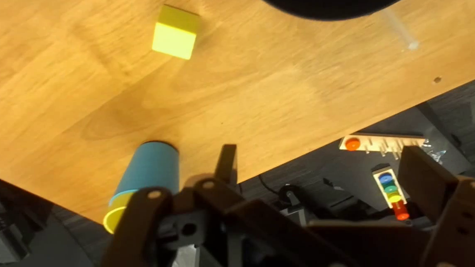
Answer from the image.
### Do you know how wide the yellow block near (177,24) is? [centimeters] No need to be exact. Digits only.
3

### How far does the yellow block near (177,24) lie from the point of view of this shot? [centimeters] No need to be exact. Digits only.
27

